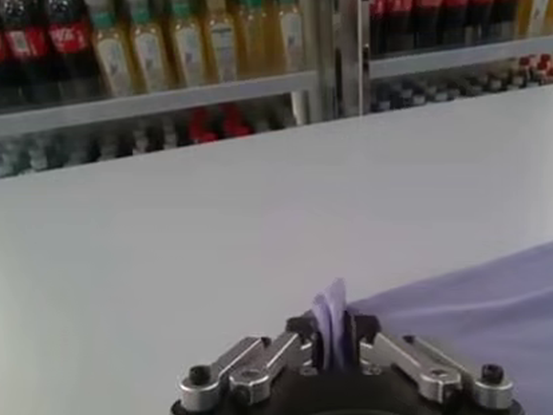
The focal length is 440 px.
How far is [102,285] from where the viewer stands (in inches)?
10.95

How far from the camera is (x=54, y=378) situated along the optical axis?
0.724ft

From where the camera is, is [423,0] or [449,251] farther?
[423,0]

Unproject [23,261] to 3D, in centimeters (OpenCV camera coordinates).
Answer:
(-17.2, 3.7, 30.9)

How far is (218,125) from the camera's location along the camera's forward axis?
1.077 m

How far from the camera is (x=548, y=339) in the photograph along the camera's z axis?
231 millimetres

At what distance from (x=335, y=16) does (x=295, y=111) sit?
34.4 centimetres

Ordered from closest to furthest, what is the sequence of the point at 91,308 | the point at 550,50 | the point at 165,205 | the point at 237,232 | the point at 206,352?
the point at 206,352, the point at 91,308, the point at 237,232, the point at 165,205, the point at 550,50

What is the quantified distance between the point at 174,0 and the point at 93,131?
0.444m

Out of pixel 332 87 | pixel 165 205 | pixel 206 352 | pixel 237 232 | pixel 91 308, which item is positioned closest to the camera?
pixel 206 352

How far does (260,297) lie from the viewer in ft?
0.840

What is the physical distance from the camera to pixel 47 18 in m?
0.842

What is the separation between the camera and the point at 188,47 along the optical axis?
0.905m

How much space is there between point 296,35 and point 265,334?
82.5cm

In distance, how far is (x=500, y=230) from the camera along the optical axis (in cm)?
28.8

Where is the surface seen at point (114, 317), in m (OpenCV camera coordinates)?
(-0.091, 0.063, 0.254)

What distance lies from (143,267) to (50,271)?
6.2 cm

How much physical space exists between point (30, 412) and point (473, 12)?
1132mm

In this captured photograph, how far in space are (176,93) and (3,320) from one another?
0.717 meters

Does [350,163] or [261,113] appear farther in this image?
[261,113]

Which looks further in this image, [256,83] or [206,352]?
[256,83]

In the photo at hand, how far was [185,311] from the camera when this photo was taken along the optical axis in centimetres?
25.2

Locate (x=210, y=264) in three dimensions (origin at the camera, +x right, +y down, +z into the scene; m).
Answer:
(-0.042, 0.037, 0.288)
